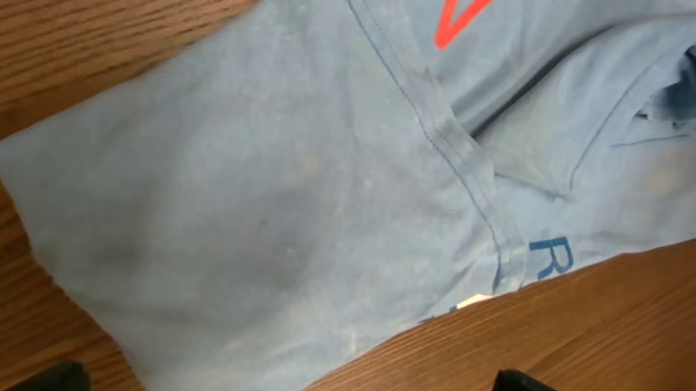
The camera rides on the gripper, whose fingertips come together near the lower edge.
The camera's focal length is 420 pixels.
<question>Does reaching the T-shirt at <272, 208> mean moving the hand left or right?</question>
<answer>Relative to my fingers, the T-shirt at <272, 208> is on my left.</answer>
<question>Quick one: depth of the T-shirt at <272, 208>?</question>
<answer>The depth of the T-shirt at <272, 208> is 24.1 cm.</answer>
